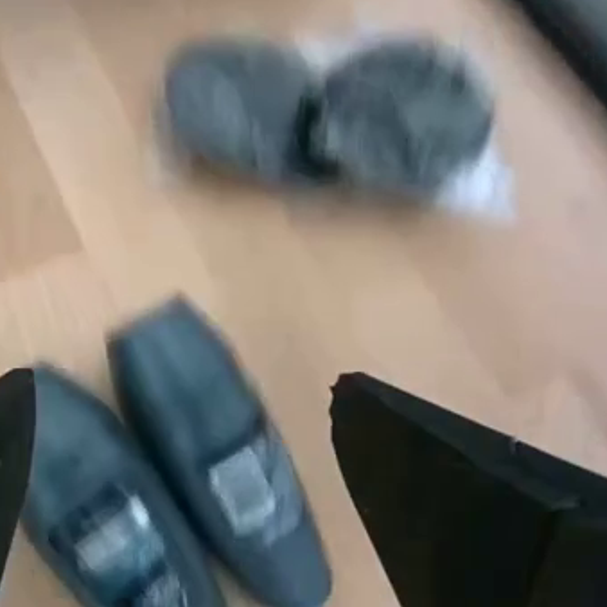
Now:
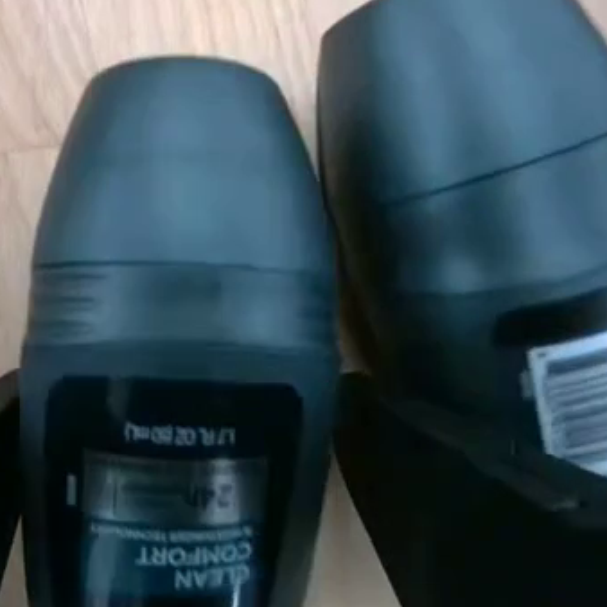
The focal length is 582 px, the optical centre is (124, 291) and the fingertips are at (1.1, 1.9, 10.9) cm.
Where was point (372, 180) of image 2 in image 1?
[134, 402]
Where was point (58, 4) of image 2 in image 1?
out of view
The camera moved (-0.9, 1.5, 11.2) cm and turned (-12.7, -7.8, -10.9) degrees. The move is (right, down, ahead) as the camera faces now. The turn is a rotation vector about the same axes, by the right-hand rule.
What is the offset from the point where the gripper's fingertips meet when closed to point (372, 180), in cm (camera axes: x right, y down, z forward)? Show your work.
Match in image 1: (134, 402)
Lens distortion: small
Corrected for the turn = (134, 402) rotated by (12.7, 7.8, 10.9) degrees = (204, 280)
Shift in x = 204 − 372 = -168 px
Pixels from centre = 204 − 124 = 80 px
Depth = (focal length × move right − pixels from centre × move ahead) ÷ shift = (582 × (-0.9) − 80 × 11.2) ÷ (-168) = (-523.8 − 896) ÷ (-168) = -1419.8 ÷ (-168) = 8.5 cm
Right of the camera = (x − centre x) × depth ÷ focal length = (372 − 124) × 8.5 ÷ 582 = 3.6 cm
Down from the camera = (y − centre y) × depth ÷ focal length = (180 − 291) × 8.5 ÷ 582 = -1.6 cm
Offset = (right, down, depth) − fingertips = (3.6, -1.6, 8.5) − (1.1, 1.9, 10.9) = (2.5, -3.5, -2.4) cm
Between the fingers? no
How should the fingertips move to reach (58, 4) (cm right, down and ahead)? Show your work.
Match in image 1: out of view, so can't triangulate
Depth by eye ≈ 12.4 cm
Right of the camera = (x − centre x) × depth ÷ focal length = (58 − 124) × 12.4 ÷ 582 = -1.4 cm
Down from the camera = (y − centre y) × depth ÷ focal length = (4 − 291) × 12.4 ÷ 582 = -6.1 cm
Offset = (right, down, depth) − fingertips = (-1.4, -6.1, 12.4) − (1.1, 1.9, 10.9) = (-2.5, -8.0, 1.5) cm
Between the fingers? no
